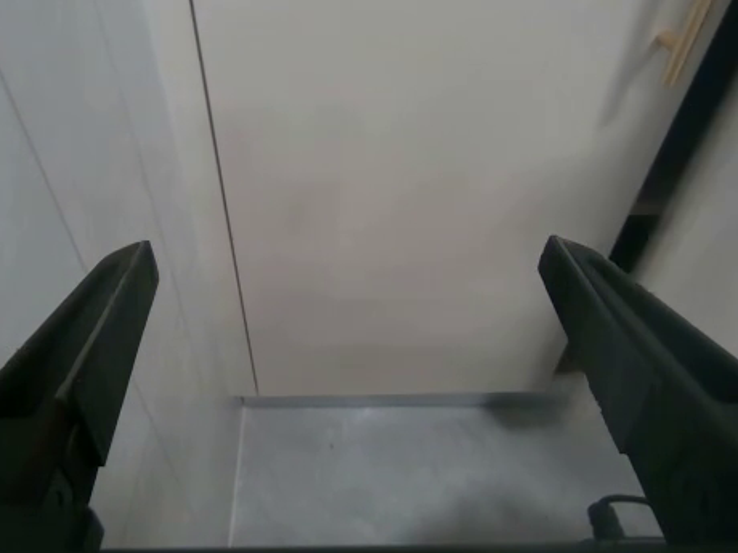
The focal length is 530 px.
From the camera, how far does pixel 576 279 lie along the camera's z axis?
119 mm

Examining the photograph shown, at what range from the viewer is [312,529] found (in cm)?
64.6

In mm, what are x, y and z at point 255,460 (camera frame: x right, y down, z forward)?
(-152, 247, 689)

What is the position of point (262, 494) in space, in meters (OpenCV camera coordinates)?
(-0.138, 0.281, 0.662)

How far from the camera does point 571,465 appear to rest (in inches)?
29.07

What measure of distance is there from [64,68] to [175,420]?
28.3 centimetres

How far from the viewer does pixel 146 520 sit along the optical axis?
344mm

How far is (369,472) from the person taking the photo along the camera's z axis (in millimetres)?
701

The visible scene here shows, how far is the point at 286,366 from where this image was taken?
2.234 ft

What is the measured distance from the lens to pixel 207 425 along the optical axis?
20.92 inches

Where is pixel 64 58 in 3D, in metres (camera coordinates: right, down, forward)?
(-0.147, -0.106, 0.240)

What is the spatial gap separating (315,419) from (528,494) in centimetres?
29.7

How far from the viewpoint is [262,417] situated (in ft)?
2.390

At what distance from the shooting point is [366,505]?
67.3 centimetres
